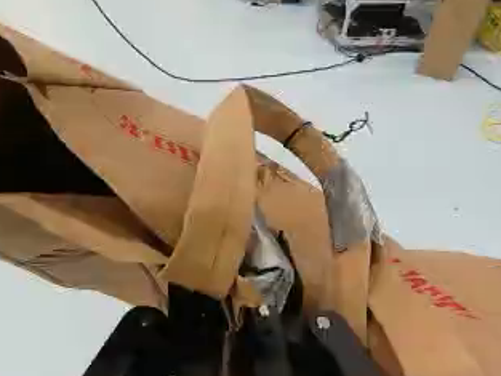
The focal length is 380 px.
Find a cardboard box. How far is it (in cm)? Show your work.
Position in the image: (463, 5)
Endpoints: (433, 22), (473, 39)
Span in pixels = sqrt((473 - 433)**2 + (39 - 22)**2) = 43 px
Actual span ~ 21.6 cm
Distance = focal length * actual span / span in pixels = 380 * 21.6 / 43 = 190.9 cm
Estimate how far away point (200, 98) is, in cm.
184.0
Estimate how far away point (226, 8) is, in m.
2.696
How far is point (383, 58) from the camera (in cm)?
220.5
